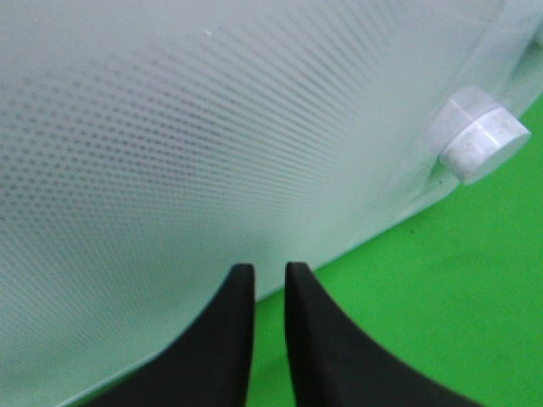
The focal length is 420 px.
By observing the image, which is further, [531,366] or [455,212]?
[455,212]

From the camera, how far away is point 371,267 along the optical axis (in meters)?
0.283

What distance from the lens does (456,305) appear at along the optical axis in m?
0.275

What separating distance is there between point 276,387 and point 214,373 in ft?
0.628

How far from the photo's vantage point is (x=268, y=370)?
0.244m

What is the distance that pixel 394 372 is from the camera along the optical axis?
0.067 meters

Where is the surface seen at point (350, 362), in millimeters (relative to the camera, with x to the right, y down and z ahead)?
(14, 30, 71)

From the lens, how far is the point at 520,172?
34.1cm

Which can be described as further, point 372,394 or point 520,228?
point 520,228

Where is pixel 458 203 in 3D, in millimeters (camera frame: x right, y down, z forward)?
(143, 14, 319)

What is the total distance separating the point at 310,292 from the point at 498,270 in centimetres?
24.5

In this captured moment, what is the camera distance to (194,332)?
0.267ft

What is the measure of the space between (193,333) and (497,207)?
304 millimetres

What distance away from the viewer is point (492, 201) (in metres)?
0.323

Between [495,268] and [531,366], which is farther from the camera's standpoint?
[495,268]

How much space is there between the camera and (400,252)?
0.958 feet

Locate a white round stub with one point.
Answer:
(479,136)

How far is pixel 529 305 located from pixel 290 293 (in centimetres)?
24.7
